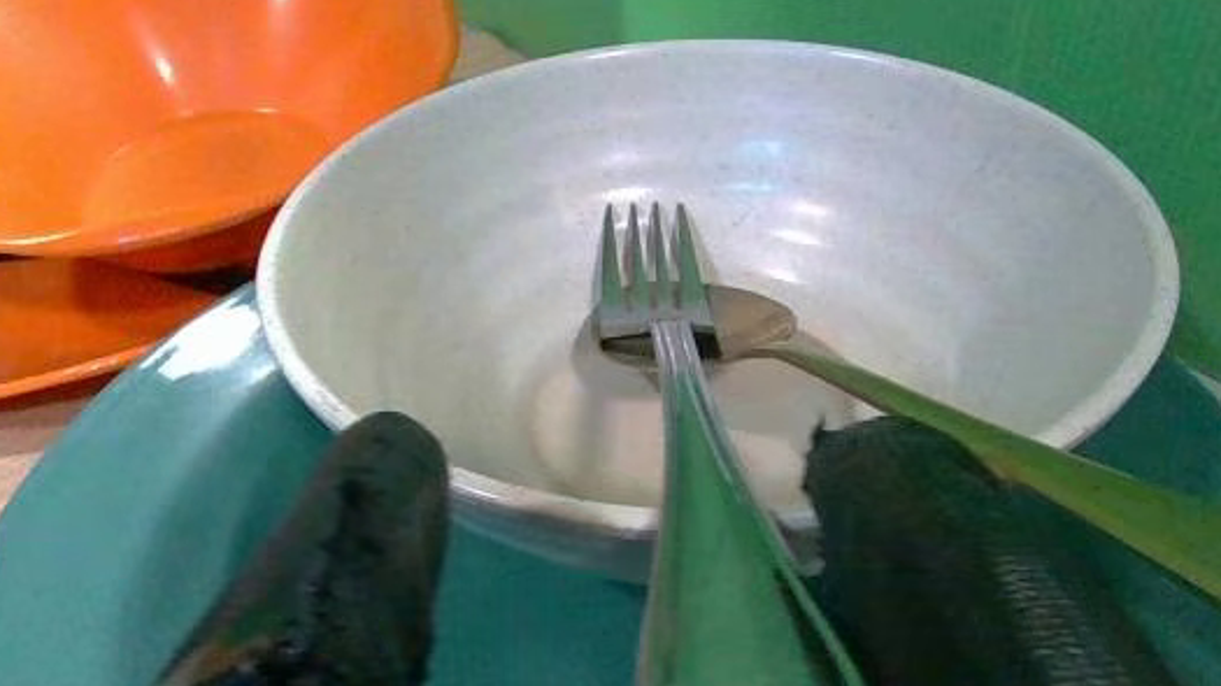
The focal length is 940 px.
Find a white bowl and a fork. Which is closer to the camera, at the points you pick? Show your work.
White bowl: pixel (945, 231), depth ≈ 18.5 cm
Fork: pixel (747, 682), depth ≈ 8.3 cm
Comparison: 8.3 < 18.5
Closer to the camera: fork
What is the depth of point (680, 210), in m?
0.210
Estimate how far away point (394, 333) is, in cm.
18.6
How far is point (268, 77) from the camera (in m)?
0.328
